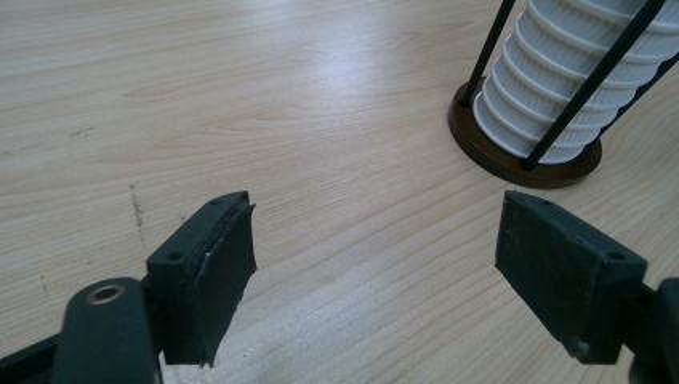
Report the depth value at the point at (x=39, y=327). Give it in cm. 14 cm
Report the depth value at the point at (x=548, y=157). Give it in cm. 22 cm
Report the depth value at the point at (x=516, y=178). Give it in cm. 22 cm
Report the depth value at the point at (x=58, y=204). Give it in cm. 18 cm
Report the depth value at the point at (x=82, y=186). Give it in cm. 18 cm
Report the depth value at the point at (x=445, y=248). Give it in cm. 19 cm
